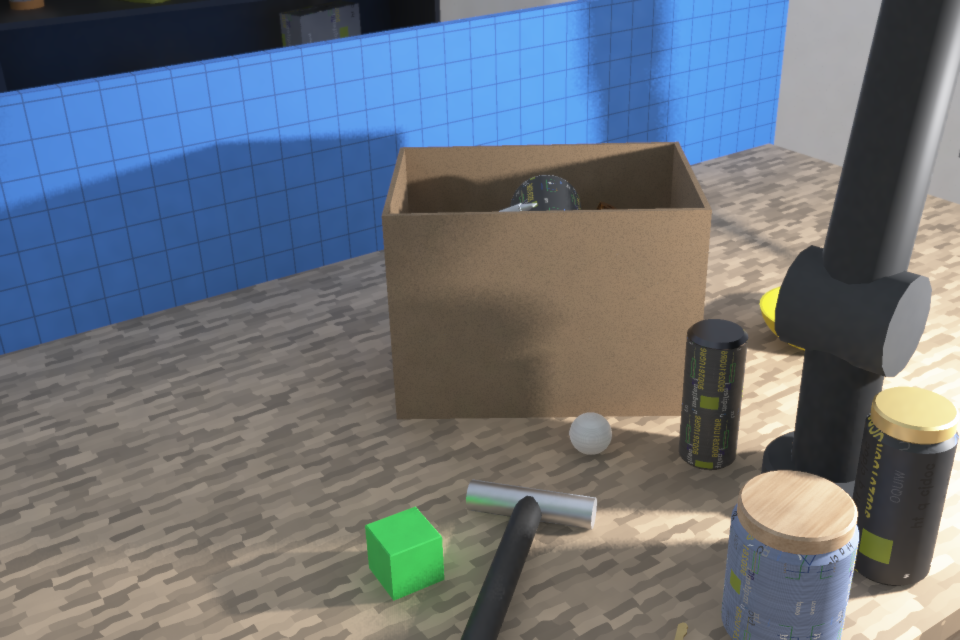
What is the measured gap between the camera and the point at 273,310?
1.284m

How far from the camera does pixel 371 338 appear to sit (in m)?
1.213

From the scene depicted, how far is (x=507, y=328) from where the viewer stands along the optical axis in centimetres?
100.8

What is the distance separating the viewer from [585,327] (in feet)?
3.299

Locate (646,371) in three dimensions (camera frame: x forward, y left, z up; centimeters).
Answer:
(102.7, -16.3, -5.0)

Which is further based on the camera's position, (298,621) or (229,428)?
(229,428)

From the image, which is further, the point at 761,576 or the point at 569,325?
the point at 569,325

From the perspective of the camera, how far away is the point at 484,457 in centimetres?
99.4

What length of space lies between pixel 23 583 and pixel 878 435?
684 millimetres

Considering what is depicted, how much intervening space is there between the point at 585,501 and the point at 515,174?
0.405m

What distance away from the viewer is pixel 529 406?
3.437 feet

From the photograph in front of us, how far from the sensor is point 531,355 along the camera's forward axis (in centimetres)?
102.1

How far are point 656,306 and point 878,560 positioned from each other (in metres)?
0.305

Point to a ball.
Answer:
(590, 433)

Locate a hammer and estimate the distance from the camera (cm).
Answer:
(516,542), 84.4 cm

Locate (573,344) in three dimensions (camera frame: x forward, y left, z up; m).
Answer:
(1.014, -0.091, -0.024)

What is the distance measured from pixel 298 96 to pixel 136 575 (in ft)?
2.130

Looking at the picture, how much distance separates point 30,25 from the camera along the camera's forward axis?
6.164 ft

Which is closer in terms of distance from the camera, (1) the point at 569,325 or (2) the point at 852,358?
(2) the point at 852,358
